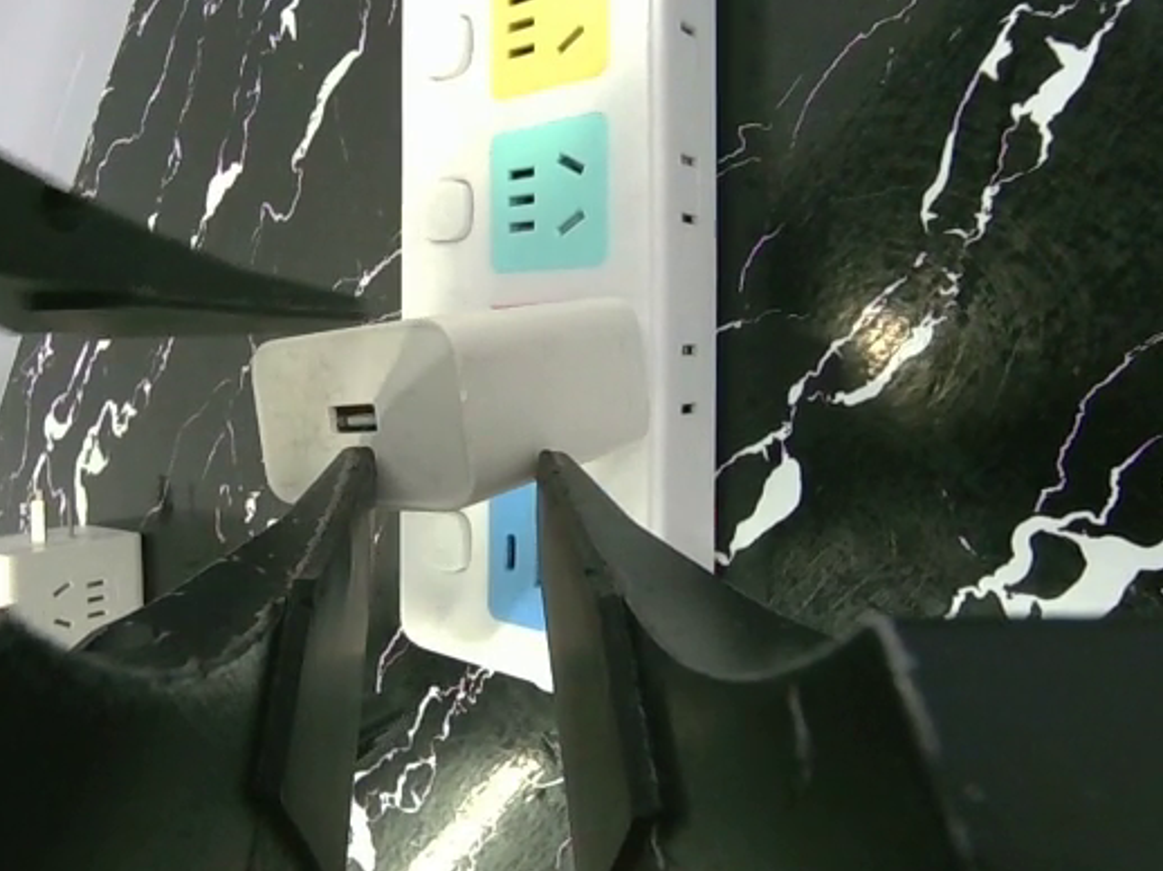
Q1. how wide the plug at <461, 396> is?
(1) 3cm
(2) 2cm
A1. (1)

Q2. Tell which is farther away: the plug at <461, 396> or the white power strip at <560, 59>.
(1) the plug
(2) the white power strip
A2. (2)

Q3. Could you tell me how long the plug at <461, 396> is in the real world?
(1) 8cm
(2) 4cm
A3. (1)

